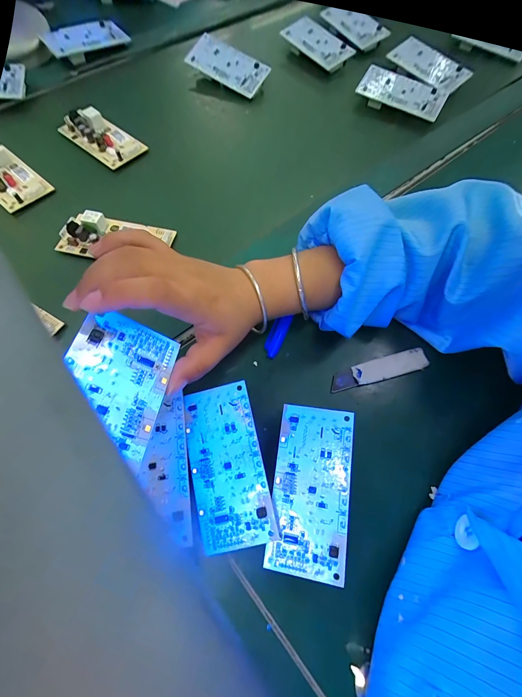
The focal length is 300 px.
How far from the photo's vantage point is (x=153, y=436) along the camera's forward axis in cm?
23.2

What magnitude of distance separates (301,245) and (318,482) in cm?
20.7

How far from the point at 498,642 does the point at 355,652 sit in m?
0.105

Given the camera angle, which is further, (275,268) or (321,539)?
(275,268)

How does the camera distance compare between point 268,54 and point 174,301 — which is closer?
point 174,301

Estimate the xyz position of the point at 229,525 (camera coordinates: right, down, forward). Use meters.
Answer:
(-0.023, 0.127, 0.218)

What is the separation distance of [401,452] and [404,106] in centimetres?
43.7

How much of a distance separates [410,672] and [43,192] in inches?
20.15

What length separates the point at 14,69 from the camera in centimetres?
39.9

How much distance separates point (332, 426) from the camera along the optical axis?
23.5cm

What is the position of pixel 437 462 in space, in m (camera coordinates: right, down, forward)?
(0.145, 0.093, 0.248)

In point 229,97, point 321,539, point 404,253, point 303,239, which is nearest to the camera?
point 321,539

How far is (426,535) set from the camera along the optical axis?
0.207m

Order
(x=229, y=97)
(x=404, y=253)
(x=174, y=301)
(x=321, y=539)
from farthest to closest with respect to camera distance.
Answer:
1. (x=229, y=97)
2. (x=404, y=253)
3. (x=321, y=539)
4. (x=174, y=301)

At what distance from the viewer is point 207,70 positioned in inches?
16.37

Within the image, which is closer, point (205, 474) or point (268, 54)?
point (205, 474)

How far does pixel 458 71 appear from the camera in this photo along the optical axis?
1.440 feet

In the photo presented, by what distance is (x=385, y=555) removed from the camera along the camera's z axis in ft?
0.734

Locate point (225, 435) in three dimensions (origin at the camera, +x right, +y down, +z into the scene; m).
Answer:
(-0.027, 0.067, 0.234)

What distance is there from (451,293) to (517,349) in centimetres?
6.2

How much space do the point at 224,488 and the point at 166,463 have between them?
0.047 m

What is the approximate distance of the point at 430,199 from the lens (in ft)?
0.856

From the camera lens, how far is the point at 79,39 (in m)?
0.436
